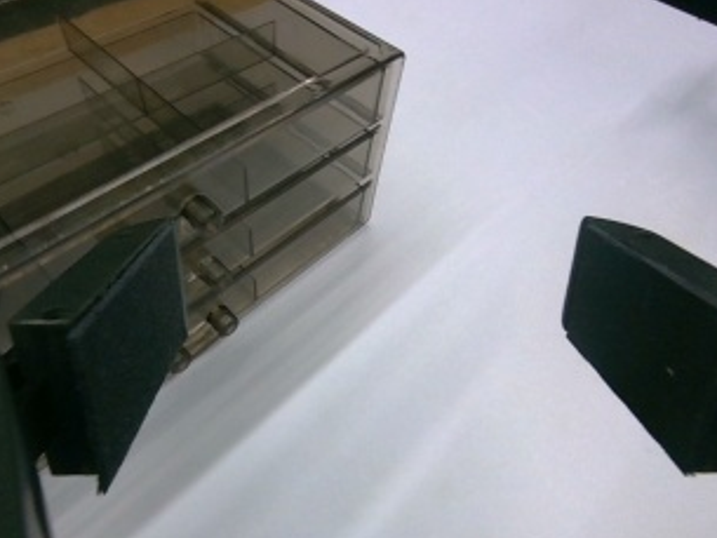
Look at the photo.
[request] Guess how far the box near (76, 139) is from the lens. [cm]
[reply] 24.0 cm
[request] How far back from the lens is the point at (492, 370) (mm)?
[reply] 250 mm
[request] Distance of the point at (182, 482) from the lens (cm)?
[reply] 20.0 cm
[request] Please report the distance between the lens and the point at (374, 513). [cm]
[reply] 20.4 cm
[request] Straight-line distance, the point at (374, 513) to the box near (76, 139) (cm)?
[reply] 21.8 cm
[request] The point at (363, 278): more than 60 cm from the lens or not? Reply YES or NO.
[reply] NO
